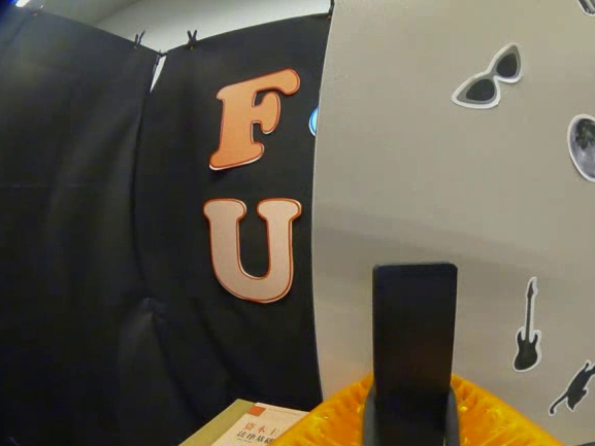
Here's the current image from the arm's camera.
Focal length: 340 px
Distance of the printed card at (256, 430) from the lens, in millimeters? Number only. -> 534
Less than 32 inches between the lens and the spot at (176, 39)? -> no
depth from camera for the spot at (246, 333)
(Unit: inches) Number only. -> 33.7
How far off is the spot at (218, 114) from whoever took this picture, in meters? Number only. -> 0.947
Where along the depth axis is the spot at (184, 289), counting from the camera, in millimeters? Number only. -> 940
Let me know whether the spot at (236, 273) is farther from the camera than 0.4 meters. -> yes
